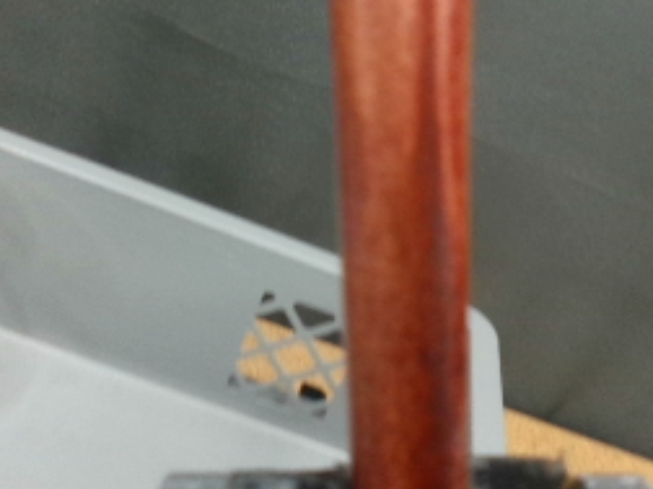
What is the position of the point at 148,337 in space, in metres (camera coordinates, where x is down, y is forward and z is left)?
(0.053, 0.451, 0.100)

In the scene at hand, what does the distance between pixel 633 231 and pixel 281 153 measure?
0.250 m

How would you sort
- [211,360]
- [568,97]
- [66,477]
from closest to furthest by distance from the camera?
[66,477], [211,360], [568,97]

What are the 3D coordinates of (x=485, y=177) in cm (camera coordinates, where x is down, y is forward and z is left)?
(-4.7, 54.5, -11.0)

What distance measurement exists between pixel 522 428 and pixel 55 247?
381mm

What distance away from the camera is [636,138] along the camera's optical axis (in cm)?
51.8

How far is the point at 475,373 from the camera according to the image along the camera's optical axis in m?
0.387

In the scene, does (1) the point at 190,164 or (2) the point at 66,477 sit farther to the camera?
(1) the point at 190,164

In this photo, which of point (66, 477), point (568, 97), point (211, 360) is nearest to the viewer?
point (66, 477)

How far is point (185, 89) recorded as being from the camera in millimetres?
536

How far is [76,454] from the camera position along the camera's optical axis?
0.412 metres

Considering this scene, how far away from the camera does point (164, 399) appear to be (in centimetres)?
46.0

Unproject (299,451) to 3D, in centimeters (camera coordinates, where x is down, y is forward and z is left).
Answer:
(12.0, 46.3, 1.6)

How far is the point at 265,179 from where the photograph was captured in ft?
1.842

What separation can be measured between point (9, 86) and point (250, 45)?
17.8 cm

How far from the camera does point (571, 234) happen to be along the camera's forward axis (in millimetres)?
559

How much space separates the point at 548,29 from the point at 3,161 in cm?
32.6

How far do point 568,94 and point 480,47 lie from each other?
0.213ft

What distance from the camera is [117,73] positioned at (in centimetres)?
53.9

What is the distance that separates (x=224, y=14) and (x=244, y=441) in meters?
0.265

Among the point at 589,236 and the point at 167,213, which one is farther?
the point at 589,236

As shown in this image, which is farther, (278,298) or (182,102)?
(182,102)

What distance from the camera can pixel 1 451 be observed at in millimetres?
398
